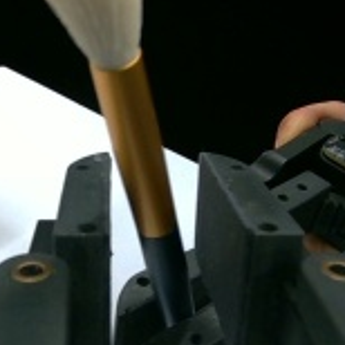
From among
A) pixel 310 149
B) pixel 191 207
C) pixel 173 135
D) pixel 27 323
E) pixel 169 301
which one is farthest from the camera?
pixel 173 135

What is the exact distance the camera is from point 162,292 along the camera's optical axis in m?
0.108

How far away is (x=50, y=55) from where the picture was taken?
3.976ft

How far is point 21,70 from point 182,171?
88.9 cm

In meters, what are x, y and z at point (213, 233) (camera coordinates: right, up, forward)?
(0.008, -0.012, 0.096)

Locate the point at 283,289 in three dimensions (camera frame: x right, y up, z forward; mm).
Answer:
(17, -18, 78)

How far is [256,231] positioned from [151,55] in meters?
1.057

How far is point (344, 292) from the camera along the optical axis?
7.0cm

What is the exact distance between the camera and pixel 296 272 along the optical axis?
0.252ft

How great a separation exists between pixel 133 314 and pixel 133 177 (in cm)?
4.5

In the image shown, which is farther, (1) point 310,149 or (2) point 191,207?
(2) point 191,207

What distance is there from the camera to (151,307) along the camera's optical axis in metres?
0.117

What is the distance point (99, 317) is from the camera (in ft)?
0.248

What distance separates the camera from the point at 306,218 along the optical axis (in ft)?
0.564

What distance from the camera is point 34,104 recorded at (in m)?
0.555

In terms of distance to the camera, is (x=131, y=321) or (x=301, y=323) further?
(x=131, y=321)
